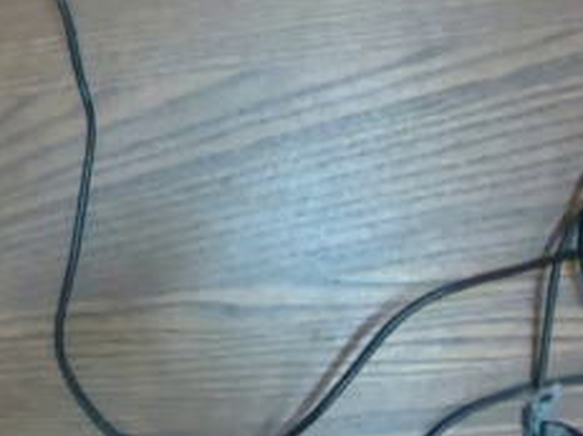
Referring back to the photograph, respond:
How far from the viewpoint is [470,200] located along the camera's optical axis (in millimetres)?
471

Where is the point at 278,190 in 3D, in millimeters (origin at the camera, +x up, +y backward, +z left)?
(16, -461, 9)

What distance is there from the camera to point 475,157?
47.4 cm

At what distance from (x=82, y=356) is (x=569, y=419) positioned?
0.257m

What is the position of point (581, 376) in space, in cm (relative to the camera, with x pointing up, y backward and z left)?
(-8.2, -46.9, -14.6)

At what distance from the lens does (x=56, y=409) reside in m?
0.437

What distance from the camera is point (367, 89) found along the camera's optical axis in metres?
0.471

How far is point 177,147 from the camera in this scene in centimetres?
45.7

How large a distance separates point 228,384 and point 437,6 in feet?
0.789

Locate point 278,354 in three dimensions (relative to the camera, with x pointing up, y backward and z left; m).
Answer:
(-0.073, -0.453, 0.009)

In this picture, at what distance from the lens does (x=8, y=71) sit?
1.479 ft

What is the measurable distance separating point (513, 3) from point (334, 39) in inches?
3.96

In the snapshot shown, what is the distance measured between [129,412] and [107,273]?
76mm

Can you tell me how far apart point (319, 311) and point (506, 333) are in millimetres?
97

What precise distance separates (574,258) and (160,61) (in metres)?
0.246

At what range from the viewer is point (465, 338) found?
46.5 centimetres

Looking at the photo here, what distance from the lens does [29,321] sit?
43.9cm

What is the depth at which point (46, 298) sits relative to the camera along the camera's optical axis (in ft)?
1.449
